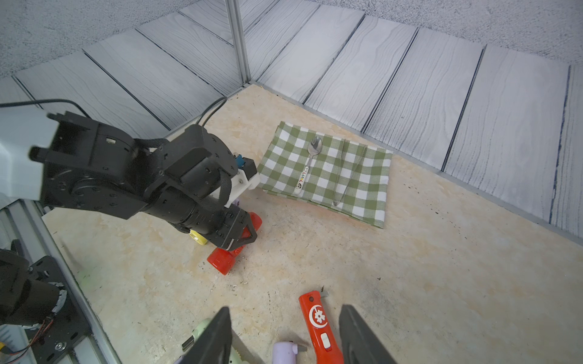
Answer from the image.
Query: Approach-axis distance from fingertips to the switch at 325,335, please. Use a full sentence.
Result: Counting only the direction the gripper points, the switch at 325,335 is ahead of the jaw tips by 12.5 centimetres.
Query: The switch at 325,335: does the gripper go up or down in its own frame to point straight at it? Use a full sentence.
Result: To aim directly at the switch at 325,335, the end effector must shift, in its own frame, down.
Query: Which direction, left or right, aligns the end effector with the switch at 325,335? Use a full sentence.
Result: Relative to the gripper, the switch at 325,335 is on the right.
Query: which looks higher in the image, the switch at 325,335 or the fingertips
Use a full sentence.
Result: In the image, the fingertips appear higher than the switch at 325,335.
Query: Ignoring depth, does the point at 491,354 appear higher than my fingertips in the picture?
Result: No.
